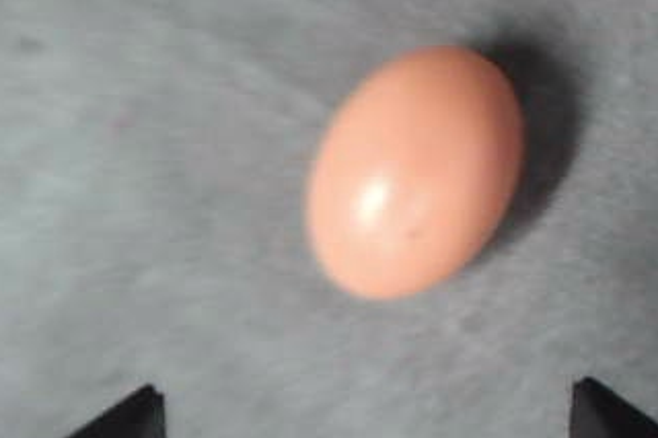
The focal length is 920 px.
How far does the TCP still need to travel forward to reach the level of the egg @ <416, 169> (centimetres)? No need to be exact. 7 cm along the approach axis.
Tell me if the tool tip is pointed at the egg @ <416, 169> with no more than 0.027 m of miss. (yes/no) yes
